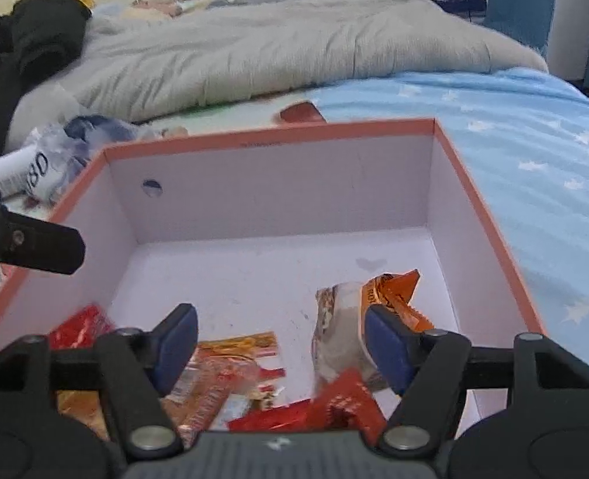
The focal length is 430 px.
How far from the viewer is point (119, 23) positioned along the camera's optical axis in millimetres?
866

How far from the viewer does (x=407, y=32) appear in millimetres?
702

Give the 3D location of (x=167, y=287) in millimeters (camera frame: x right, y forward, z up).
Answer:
(-116, 385, -45)

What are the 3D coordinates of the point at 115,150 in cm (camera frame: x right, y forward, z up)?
(-16.4, 36.8, 8.0)

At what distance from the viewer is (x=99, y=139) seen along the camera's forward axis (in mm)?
466

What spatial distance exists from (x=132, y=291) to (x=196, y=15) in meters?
0.817

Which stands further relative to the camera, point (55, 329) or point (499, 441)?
point (55, 329)

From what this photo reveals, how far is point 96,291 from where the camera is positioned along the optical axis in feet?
1.141

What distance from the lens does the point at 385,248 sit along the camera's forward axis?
395 millimetres

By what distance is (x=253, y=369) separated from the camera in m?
0.300

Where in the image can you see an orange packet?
[383,295]

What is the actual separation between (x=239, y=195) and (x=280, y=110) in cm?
30.1

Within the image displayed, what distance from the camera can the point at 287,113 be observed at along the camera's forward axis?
0.634 metres

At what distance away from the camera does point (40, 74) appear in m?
0.649

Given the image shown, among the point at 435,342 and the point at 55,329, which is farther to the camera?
the point at 55,329

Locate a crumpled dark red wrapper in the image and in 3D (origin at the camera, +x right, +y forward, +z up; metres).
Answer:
[347,403], at (0.031, 0.231, -0.093)

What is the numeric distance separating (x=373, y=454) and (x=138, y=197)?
386 millimetres

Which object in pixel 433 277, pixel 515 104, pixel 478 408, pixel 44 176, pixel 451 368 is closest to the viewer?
pixel 451 368
